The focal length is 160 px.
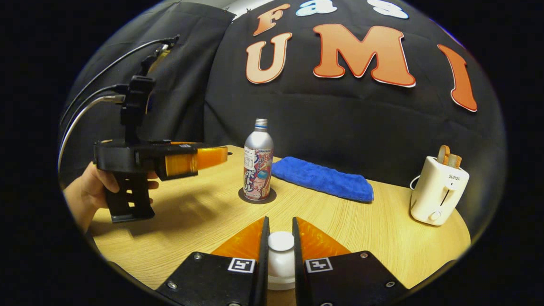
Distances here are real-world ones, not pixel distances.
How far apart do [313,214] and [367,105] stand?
402mm

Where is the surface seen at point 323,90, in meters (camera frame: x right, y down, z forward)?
(0.181, -0.254, 0.471)

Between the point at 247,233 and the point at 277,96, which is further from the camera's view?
the point at 277,96

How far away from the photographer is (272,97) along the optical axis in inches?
24.11

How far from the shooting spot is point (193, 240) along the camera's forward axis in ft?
0.595

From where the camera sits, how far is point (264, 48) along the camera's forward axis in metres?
0.579

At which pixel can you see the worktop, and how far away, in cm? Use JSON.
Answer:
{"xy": [377, 235], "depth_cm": 19.3}

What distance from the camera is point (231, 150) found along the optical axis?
752 mm

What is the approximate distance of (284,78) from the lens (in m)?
0.554

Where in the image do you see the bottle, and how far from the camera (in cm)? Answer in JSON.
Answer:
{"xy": [258, 161], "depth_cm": 29.7}

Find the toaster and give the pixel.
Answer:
(437,191)

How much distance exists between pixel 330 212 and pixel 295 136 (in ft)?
1.229

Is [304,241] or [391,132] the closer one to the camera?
[304,241]

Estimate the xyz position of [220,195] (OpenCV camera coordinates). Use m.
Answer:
(-0.125, 0.115, 0.339)

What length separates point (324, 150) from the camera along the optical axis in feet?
1.748

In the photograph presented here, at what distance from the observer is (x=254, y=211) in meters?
0.290

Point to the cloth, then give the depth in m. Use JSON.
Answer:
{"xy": [323, 178], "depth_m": 0.435}

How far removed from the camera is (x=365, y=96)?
0.384 m

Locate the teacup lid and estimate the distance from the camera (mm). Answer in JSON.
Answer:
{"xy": [281, 240], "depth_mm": 107}

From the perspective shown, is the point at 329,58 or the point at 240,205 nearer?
the point at 240,205

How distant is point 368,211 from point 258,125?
338 millimetres

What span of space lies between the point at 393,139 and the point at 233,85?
811mm
